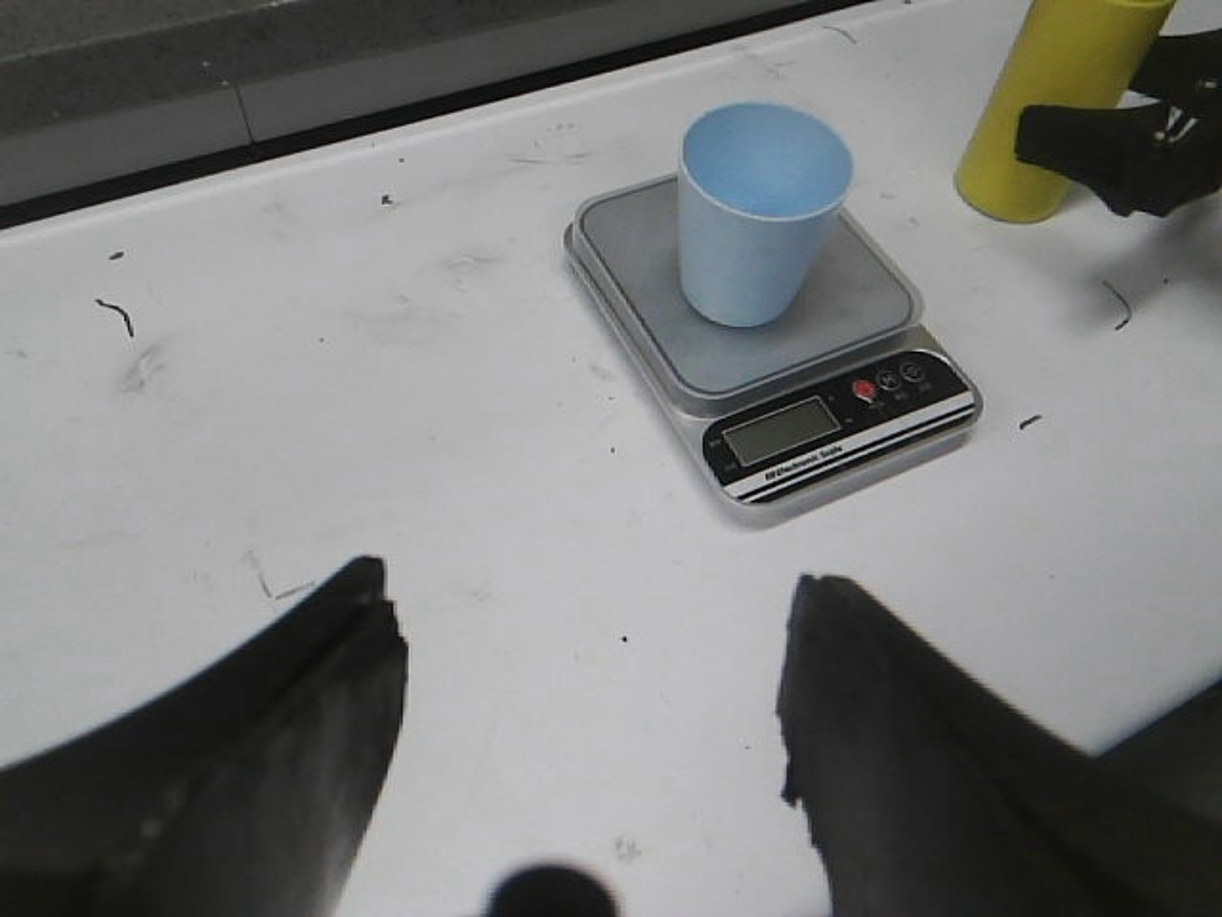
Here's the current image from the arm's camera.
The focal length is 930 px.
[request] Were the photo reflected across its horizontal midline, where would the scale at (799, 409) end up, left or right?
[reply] right
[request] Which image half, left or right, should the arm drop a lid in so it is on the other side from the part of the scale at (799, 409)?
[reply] left
